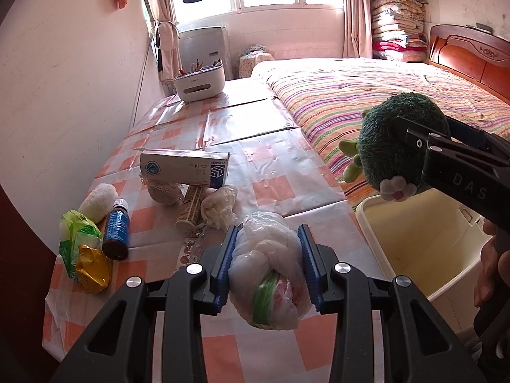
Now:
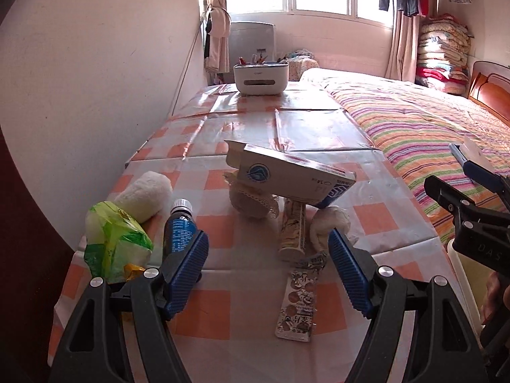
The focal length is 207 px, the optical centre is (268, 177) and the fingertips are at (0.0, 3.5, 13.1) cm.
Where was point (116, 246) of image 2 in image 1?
[75, 237]
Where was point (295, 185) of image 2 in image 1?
[181, 172]
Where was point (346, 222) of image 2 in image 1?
[224, 195]
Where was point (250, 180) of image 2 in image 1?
[150, 175]
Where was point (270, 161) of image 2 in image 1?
[158, 157]
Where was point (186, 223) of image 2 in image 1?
[117, 214]
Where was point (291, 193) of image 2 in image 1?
[181, 179]
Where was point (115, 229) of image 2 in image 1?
[75, 226]
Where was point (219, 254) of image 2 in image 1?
[143, 235]
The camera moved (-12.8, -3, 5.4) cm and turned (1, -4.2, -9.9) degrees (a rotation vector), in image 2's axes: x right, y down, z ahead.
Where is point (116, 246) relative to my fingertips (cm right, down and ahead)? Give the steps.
In image 1: (75, 237)
Lens distortion: too large to triangulate
Estimated depth ≈ 16.7 cm
Right of the camera ≈ -16.2 cm
Down from the camera ≈ 7.4 cm
From the fingertips = (right, down, depth) - fingertips = (-16.2, 7.4, 16.7) - (0.0, 3.5, 13.1) = (-16.2, 3.9, 3.6) cm
Is that point where the fingertips would close? no
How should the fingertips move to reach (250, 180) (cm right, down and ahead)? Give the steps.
In image 1: (150, 175)
Lens distortion: too large to triangulate
Estimated depth ≈ 22.0 cm
Right of the camera = (x - centre x) · depth / focal length = (250 - 268) · 22.0 / 207 = -1.9 cm
Down from the camera = (y - centre y) · depth / focal length = (180 - 177) · 22.0 / 207 = 0.3 cm
From the fingertips = (right, down, depth) - fingertips = (-1.9, 0.3, 22.0) - (0.0, 3.5, 13.1) = (-1.9, -3.2, 8.9) cm
Is that point where the fingertips would close? no
